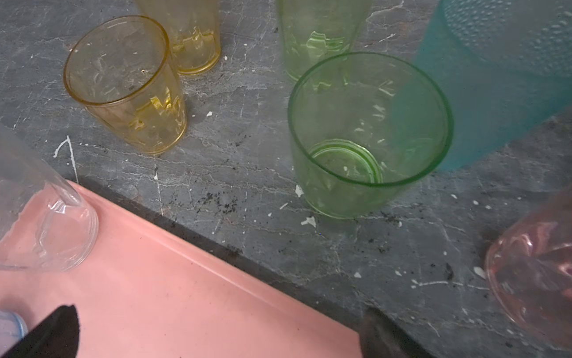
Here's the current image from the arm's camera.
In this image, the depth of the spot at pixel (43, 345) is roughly 6.8 centimetres.
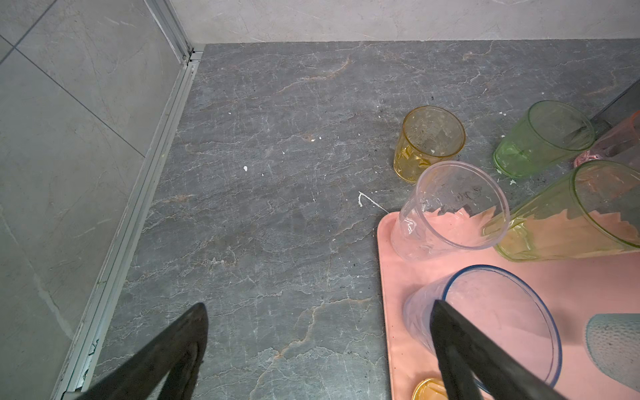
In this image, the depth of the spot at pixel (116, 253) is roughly 37.6 centimetres.
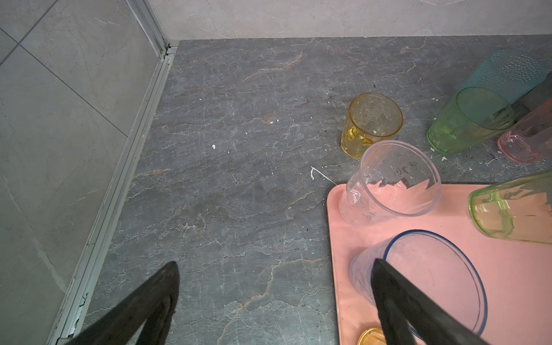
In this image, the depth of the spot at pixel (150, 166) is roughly 38.2 centimetres.
